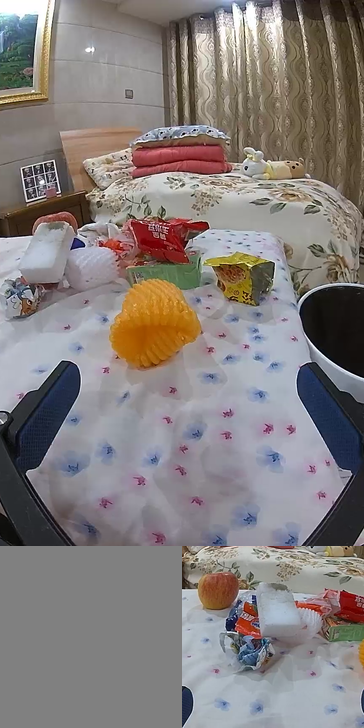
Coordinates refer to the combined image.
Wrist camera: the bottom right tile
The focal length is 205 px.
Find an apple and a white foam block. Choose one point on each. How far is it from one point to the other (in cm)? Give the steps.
Apple: pixel (217, 589), depth ≈ 39.3 cm
White foam block: pixel (277, 608), depth ≈ 26.1 cm
Gap in the image plane ≈ 12.9 cm
Depth gap = 39.3 − 26.1 = 13.2 cm
Distance = √(gap in the image plane² + depth gap²) = √(12.9² + 13.2²) = 18.5 cm
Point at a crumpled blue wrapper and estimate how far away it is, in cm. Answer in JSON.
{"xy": [251, 650], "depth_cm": 24.8}
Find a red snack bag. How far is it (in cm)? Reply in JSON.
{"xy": [357, 607], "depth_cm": 31.0}
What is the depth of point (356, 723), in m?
0.183
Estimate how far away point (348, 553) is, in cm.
140.3
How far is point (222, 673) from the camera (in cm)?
24.3
